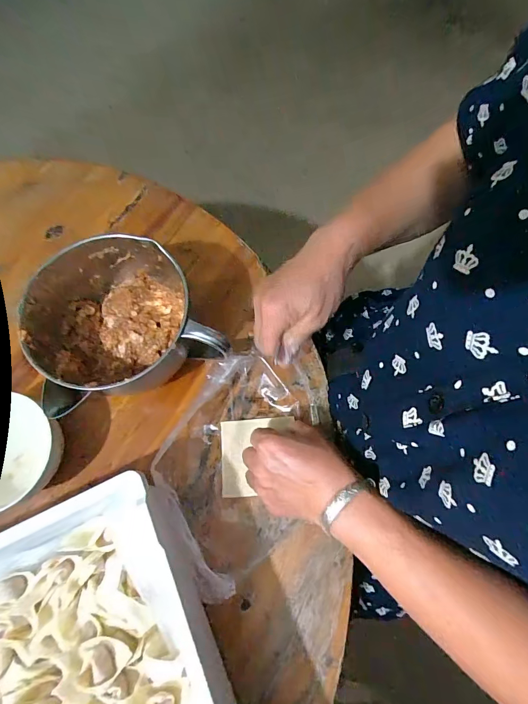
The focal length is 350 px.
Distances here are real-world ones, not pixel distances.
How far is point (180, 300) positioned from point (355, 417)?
23.7cm

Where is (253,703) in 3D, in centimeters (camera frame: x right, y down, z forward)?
(-1.0, 30.9, 31.1)

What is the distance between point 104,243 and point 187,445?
0.234 m

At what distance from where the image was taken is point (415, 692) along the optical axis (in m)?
0.782

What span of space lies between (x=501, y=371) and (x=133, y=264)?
36.9 centimetres

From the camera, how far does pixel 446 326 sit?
20.4 cm

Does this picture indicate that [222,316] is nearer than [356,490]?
No

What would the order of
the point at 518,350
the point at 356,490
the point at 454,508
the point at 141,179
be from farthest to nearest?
1. the point at 141,179
2. the point at 356,490
3. the point at 454,508
4. the point at 518,350

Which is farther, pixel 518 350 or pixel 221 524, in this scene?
pixel 221 524

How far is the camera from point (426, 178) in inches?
12.91

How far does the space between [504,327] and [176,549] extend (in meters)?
0.303

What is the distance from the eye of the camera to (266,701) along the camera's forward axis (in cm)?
31.2

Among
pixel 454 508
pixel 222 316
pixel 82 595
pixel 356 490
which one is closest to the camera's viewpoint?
pixel 454 508

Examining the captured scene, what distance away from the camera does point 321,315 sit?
29.8cm

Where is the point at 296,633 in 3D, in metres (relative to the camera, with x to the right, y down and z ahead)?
(0.030, 0.265, 0.332)

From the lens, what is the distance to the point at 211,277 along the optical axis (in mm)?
461

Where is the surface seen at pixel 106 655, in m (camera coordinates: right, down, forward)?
(-0.133, 0.257, 0.298)

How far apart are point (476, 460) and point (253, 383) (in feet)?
0.851

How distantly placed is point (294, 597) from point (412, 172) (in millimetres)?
422

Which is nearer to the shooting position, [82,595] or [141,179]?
[82,595]

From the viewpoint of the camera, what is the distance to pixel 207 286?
458 millimetres

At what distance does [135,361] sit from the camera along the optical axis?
0.389 metres

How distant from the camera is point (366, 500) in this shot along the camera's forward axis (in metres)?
0.281
